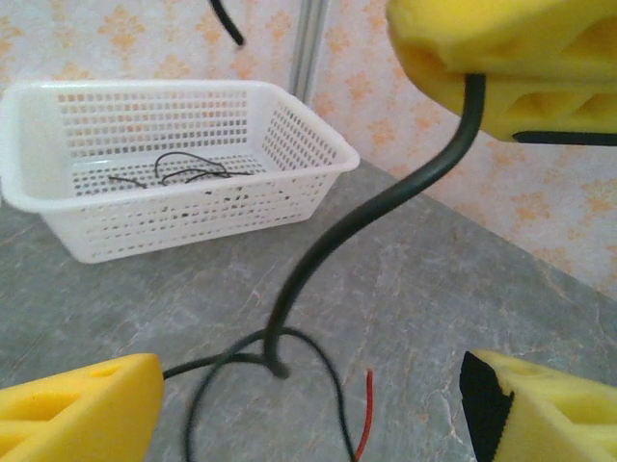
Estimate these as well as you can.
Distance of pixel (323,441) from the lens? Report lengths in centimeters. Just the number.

29.2

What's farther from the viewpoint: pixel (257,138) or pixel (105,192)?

pixel (257,138)

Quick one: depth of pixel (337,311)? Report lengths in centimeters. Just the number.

39.6

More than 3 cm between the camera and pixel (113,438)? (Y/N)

Y

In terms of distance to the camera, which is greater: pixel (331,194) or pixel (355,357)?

pixel (331,194)

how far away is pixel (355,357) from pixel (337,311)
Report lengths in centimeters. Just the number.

5.5

